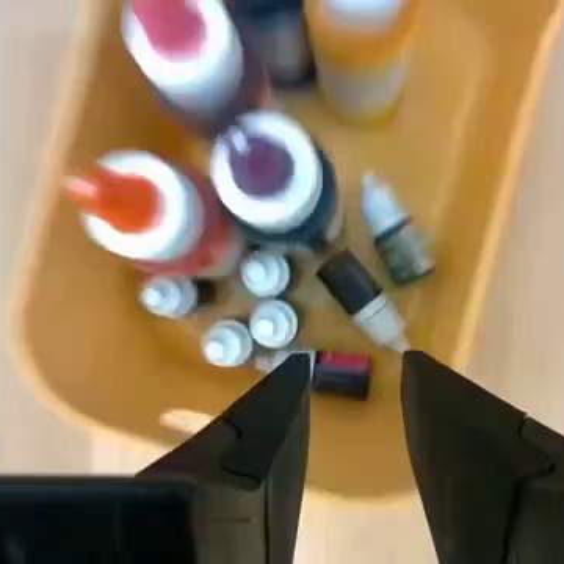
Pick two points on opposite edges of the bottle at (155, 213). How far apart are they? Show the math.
True size: about 2.7 cm
Edges: (135, 263), (174, 168)
Size in the image = sqrt((174 - 135)^2 + (263 - 168)^2) = 103 px
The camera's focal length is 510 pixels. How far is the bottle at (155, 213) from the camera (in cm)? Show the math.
Depth = focal length * true size / size in the image = 510 * 2.7 / 103 = 13.4 cm
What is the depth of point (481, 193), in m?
0.181
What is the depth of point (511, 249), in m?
0.210
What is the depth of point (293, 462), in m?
0.074
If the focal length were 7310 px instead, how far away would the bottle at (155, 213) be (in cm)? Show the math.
Depth = focal length * true size / size in the image = 7310 * 2.7 / 103 = 191.6 cm
